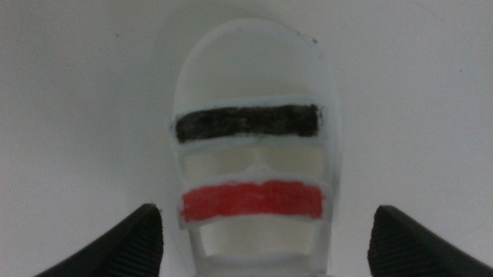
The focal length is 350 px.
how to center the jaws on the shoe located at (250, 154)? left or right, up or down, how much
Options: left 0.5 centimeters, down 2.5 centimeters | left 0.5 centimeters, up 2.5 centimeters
left 0.5 centimeters, up 2.5 centimeters
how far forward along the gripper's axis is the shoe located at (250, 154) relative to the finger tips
0.8 centimeters
